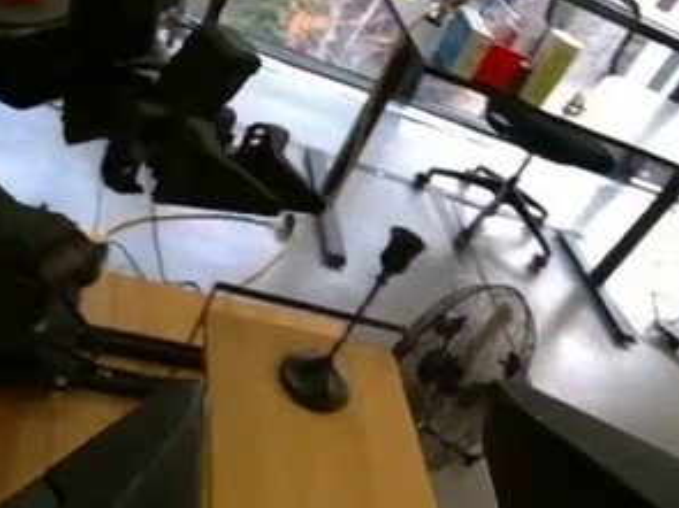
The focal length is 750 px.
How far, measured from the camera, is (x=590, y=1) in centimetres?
353.5

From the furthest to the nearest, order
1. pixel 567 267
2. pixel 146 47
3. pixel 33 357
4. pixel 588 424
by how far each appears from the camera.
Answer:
pixel 567 267 → pixel 33 357 → pixel 146 47 → pixel 588 424

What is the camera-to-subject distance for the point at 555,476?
0.085 metres

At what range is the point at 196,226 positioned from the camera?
253.1 cm

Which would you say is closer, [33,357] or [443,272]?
[33,357]

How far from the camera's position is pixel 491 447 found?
4.13 inches

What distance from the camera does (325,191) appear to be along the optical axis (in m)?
2.955

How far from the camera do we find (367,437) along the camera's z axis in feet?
2.111

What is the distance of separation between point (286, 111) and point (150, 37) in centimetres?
297.3

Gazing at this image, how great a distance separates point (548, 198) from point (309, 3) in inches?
62.68

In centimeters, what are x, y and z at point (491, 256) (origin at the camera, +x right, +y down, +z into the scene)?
(65.4, 1.2, 330.3)

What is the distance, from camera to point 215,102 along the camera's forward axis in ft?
1.713

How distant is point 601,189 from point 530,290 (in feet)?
4.848

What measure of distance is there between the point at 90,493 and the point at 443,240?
3.200 meters

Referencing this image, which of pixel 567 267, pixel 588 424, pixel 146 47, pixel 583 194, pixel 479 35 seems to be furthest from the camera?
pixel 583 194

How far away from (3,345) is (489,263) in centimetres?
272.9

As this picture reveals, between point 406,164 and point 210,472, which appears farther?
point 406,164

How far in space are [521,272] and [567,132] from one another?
2.087 feet

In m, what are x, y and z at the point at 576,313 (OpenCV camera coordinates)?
(0.999, 0.256, 3.231)

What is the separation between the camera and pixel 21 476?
0.628 meters

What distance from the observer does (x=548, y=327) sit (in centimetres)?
304.3

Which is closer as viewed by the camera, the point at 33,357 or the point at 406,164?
the point at 33,357

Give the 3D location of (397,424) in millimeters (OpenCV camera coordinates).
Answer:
(51, 155, 676)
